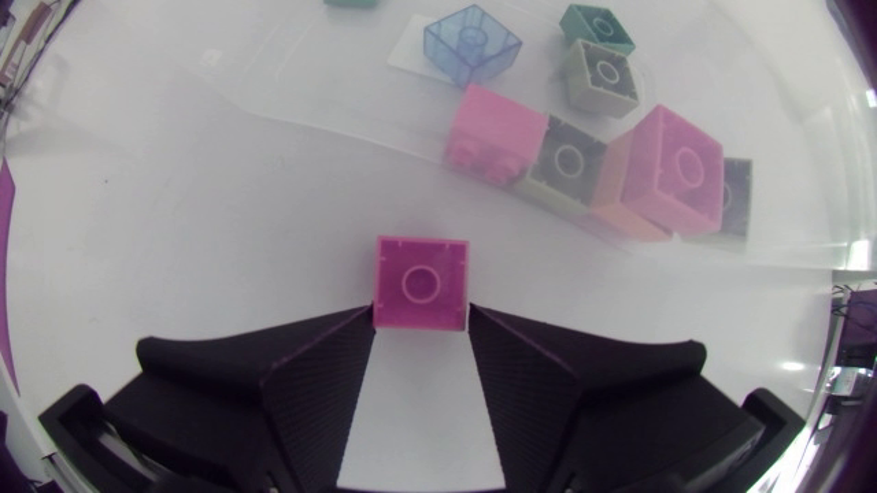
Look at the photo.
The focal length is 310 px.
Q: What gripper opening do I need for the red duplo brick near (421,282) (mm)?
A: 38
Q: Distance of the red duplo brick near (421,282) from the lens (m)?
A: 0.127
